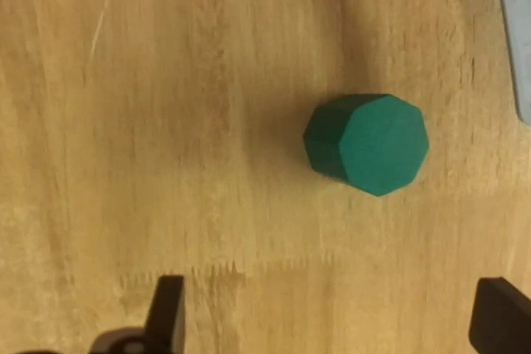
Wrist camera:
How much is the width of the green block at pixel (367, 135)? 50mm
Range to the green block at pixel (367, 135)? 208mm
